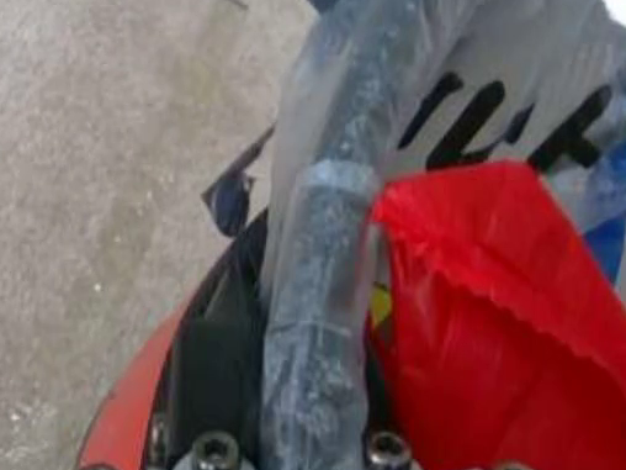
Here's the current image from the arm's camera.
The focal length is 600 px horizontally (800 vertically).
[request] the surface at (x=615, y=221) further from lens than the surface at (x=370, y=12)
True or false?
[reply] true
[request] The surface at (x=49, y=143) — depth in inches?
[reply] The surface at (x=49, y=143) sits about 20.8in away.
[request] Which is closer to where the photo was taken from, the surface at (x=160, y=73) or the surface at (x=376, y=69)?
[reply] The surface at (x=376, y=69) is closer.
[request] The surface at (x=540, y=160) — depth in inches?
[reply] It's about 7.9in away.
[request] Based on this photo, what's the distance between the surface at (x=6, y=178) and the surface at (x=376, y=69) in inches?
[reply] Straight line: 17.9in.
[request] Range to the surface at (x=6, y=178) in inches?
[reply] 19.2in or so.
